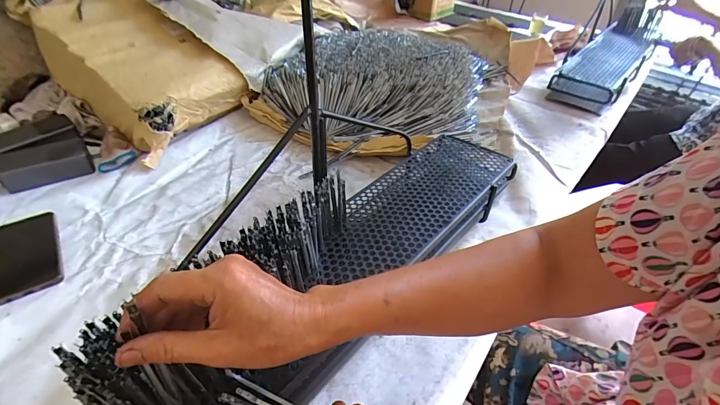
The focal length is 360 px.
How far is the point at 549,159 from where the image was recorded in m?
0.760

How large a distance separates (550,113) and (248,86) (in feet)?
2.472

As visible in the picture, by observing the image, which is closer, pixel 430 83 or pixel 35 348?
pixel 35 348

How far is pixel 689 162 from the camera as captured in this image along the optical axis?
227 millimetres

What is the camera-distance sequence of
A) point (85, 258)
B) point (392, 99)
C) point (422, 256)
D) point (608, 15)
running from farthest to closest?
point (608, 15) → point (392, 99) → point (85, 258) → point (422, 256)

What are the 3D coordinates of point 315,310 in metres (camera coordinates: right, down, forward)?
(-0.032, 0.078, 0.258)

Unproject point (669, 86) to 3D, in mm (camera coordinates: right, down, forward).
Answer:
(1766, -661, 2049)

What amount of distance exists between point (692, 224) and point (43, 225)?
790 mm

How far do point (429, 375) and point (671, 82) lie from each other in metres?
2.525

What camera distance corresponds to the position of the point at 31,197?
2.026 ft

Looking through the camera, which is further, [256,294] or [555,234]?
[555,234]

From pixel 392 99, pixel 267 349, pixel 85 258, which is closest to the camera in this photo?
pixel 267 349

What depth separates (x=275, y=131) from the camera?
0.782 m

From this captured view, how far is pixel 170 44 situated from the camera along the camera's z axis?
2.638 feet

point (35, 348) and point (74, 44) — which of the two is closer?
point (35, 348)

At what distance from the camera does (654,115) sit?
42.73 inches

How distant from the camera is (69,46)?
717mm

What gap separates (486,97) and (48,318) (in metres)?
0.991

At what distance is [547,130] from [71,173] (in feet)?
3.293

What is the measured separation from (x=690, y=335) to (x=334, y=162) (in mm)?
591

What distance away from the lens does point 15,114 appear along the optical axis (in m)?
0.731

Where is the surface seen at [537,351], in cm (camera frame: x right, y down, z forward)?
(23.5, 19.8, 47.5)

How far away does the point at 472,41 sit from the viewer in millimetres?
1141
